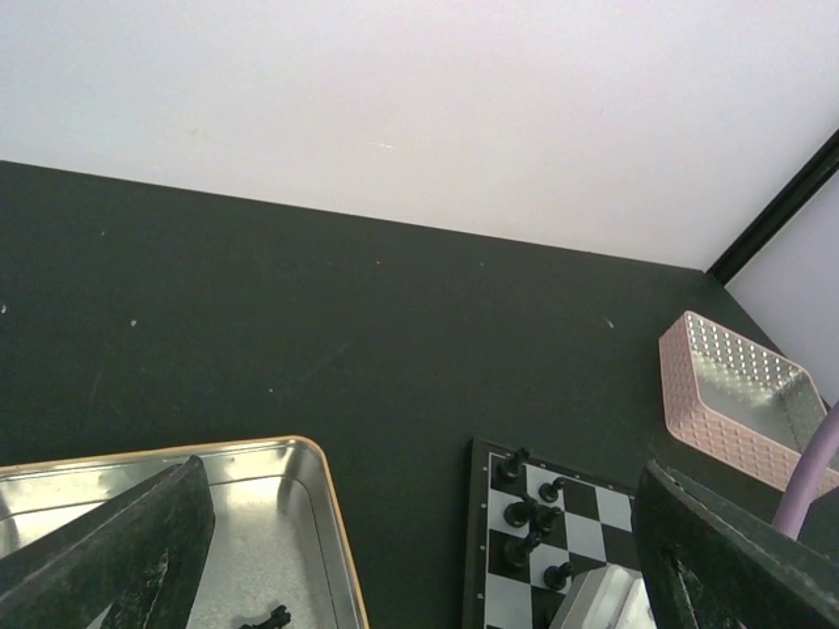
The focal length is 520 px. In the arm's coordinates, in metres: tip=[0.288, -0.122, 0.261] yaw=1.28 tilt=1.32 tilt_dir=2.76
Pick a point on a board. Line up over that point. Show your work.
Board: at (505, 596)
Where the gripper would land: below the picture
Offset right in the picture ≈ 0.141 m
Offset up in the picture ≈ 0.083 m
Picture right, in the arm's axes = (cos(yaw), sin(yaw)) = (cos(1.28), sin(1.28)) = (0.287, 0.958)
Picture up, in the arm's axes = (-sin(yaw), cos(yaw)) = (-0.958, 0.287)
Move = offset right × picture right + offset up × picture up = 0.141 × (0.287, 0.958) + 0.083 × (-0.958, 0.287) = (-0.039, 0.159) m
Target = tip + move = (0.288, -0.122) + (-0.039, 0.159) = (0.249, 0.037) m
Length of the move = √((-0.039)² + 0.159²) = 0.164 m
Already lined up (within 0.02 m)? 0.164 ≥ 0.02, so no
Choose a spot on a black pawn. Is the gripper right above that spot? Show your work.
Black pawn: at (557, 575)
Where the gripper would land: below the picture
Offset right in the picture ≈ 0.176 m
Offset up in the picture ≈ 0.098 m
Picture right, in the arm's axes = (cos(yaw), sin(yaw)) = (cos(1.28), sin(1.28)) = (0.287, 0.958)
Picture up, in the arm's axes = (-sin(yaw), cos(yaw)) = (-0.958, 0.287)
Move = offset right × picture right + offset up × picture up = 0.176 × (0.287, 0.958) + 0.098 × (-0.958, 0.287) = (-0.043, 0.197) m
Target = tip + move = (0.288, -0.122) + (-0.043, 0.197) = (0.245, 0.075) m
Length of the move = √((-0.043)² + 0.197²) = 0.202 m
Lined up (within 0.02 m)? 0.202 ≥ 0.02, so no
